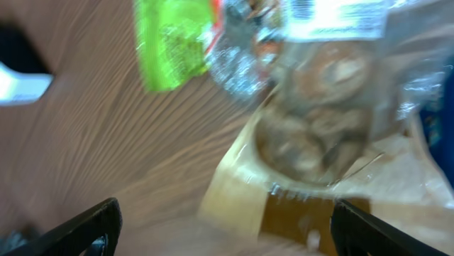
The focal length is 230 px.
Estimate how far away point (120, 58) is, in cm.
28.8
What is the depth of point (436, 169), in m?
0.18
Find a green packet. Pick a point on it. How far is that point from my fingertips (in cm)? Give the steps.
Where the fingertips would meet: pixel (224, 211), depth ≈ 9.5 cm
Green packet: pixel (172, 20), depth ≈ 18.6 cm
Forward = object depth - fingertip depth = 18.6 - 9.5 = 9.1 cm
Right of the fingertips ≈ -4.2 cm
Down from the fingertips ≈ -12.0 cm
Straight-line distance = √(forward² + right² + down²) = √(9.1² + (-4.2)² + (-12.0)²) = 15.6 cm
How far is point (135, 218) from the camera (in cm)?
41.2
